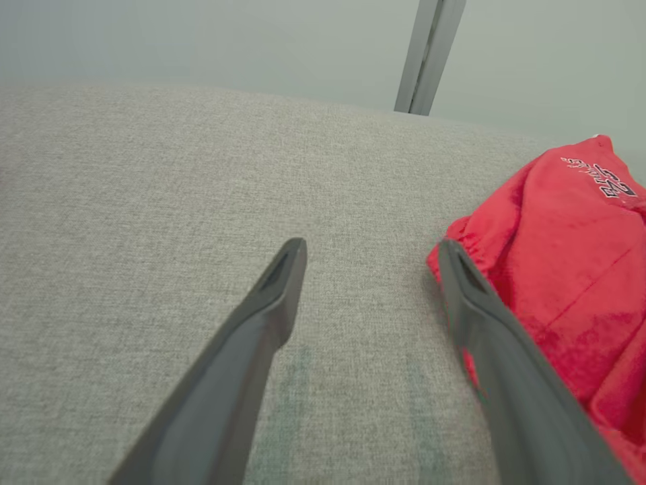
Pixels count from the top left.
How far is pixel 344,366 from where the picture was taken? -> 0.139 metres.
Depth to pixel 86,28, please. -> 0.535 metres.
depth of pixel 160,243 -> 0.175 metres.
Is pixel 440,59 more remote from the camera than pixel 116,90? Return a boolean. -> True
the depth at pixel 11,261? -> 0.162 metres.
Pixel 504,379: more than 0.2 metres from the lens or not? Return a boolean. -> False
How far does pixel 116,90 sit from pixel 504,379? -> 0.359 metres.
